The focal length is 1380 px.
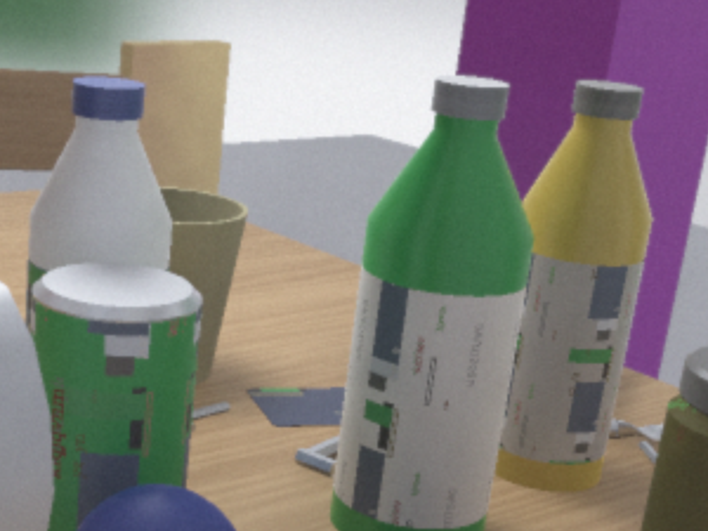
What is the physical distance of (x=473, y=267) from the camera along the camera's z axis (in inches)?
22.38

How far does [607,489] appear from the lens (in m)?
0.704

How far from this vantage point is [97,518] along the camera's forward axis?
473 millimetres

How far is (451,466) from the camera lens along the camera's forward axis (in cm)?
59.2

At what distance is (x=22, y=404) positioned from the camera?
377 mm

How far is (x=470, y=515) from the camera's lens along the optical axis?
1.991 ft

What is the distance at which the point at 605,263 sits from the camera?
663mm

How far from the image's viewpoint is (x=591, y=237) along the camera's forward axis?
65.9cm
